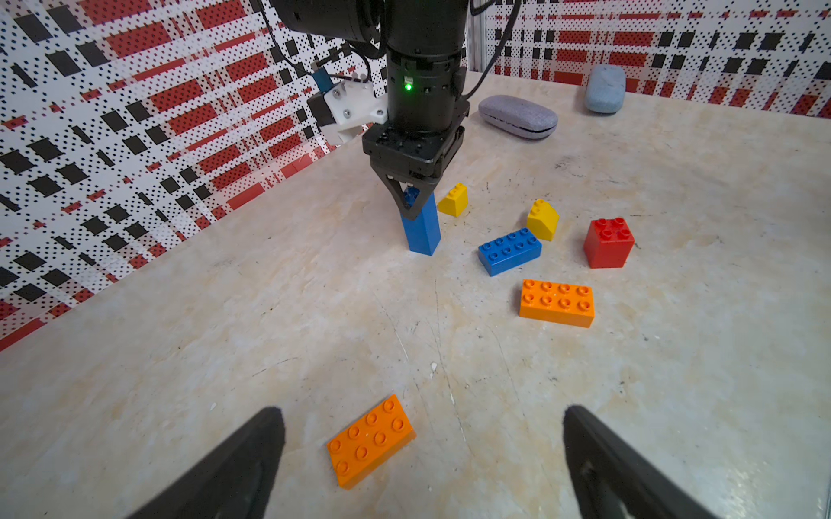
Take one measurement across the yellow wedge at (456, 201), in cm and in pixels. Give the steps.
Actual span ~ 4.2 cm
Edge pixels: (445, 213), (467, 190)
Span in the image = sqrt((467 - 445)**2 + (213 - 190)**2) = 32 px
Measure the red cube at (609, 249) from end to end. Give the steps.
Actual span ~ 4.8 cm
Edge pixels: (608, 219), (610, 268)
Span in the image = sqrt((610 - 608)**2 + (268 - 219)**2) = 49 px
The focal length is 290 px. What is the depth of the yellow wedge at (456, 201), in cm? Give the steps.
Depth = focal length * actual span / span in the image = 290 * 4.2 / 32 = 38.1 cm
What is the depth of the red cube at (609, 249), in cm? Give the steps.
Depth = focal length * actual span / span in the image = 290 * 4.8 / 49 = 28.4 cm
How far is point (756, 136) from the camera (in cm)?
41.2
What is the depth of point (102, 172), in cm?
41.4
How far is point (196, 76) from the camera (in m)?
0.446
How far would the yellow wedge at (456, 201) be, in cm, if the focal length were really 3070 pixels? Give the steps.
Depth = focal length * actual span / span in the image = 3070 * 4.2 / 32 = 402.9 cm
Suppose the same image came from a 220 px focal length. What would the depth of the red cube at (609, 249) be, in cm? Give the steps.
Depth = focal length * actual span / span in the image = 220 * 4.8 / 49 = 21.6 cm
